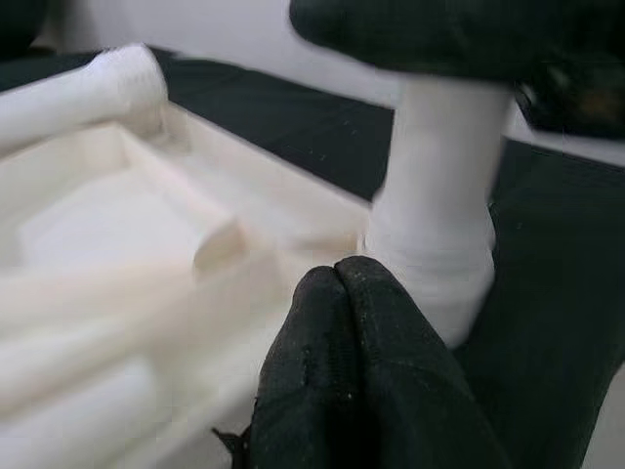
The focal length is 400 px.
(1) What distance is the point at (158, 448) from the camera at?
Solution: around 0.095 m
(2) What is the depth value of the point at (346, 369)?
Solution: around 0.060 m
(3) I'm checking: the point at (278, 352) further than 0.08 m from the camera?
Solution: no
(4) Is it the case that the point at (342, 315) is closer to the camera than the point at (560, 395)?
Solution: yes
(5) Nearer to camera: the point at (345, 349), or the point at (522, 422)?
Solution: the point at (345, 349)
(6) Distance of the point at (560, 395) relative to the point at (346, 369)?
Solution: around 0.126 m
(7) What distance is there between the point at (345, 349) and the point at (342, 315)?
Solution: around 0.008 m
